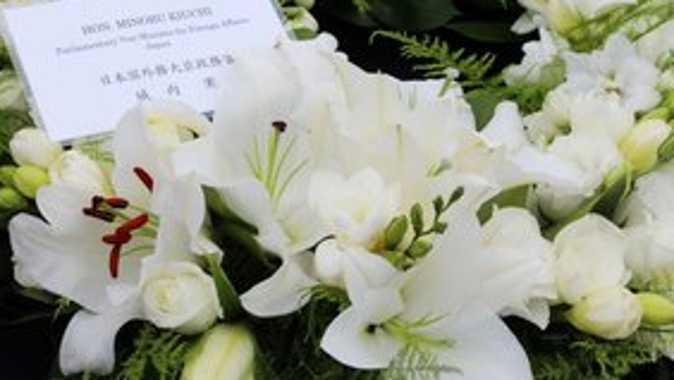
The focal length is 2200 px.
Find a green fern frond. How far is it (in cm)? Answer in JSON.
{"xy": [445, 58], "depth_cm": 103.0}
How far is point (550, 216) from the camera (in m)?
1.000
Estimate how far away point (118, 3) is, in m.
1.070
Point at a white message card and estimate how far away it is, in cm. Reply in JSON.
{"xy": [137, 46], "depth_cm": 105.1}
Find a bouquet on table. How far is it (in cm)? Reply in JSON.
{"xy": [376, 187], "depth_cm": 92.8}
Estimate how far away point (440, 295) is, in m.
0.920
